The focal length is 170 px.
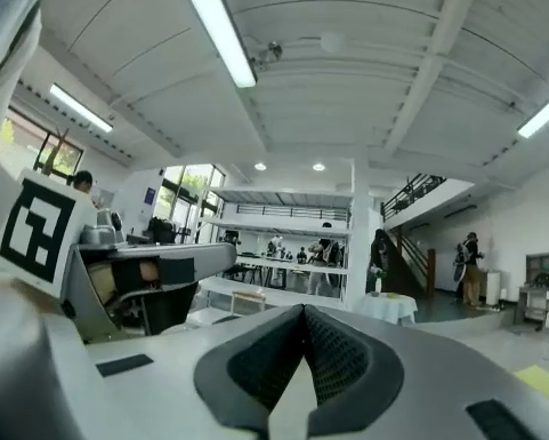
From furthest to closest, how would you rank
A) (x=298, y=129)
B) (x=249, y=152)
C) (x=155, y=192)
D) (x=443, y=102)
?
1. (x=155, y=192)
2. (x=249, y=152)
3. (x=298, y=129)
4. (x=443, y=102)

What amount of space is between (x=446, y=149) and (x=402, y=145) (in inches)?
31.99

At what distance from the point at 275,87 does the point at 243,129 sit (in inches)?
40.67

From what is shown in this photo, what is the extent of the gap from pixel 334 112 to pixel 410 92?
1005 millimetres

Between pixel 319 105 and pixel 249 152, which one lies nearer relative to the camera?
pixel 319 105

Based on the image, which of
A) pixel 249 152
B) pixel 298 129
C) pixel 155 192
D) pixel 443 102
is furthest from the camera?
pixel 155 192

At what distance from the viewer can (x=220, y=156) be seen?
3.366 metres

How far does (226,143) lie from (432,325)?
4.707m

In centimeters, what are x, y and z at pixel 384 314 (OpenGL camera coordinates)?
(121.4, -109.3, -156.1)

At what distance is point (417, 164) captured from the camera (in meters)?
2.313

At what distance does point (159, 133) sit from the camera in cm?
297.8

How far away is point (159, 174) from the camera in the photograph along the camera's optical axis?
4740mm

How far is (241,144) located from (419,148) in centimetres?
320.6

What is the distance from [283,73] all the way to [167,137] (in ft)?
8.803

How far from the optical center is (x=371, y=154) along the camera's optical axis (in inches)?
100.57

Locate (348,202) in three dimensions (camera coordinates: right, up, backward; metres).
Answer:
(1.004, 0.241, -2.206)

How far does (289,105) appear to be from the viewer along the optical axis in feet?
6.963

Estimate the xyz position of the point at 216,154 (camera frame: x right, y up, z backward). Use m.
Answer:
(-1.199, 1.309, -3.401)

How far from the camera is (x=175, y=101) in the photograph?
7.164ft

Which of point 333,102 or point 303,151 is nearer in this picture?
point 333,102

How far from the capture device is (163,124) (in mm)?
2718

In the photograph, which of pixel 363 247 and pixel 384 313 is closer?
pixel 384 313

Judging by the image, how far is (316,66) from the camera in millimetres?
1483
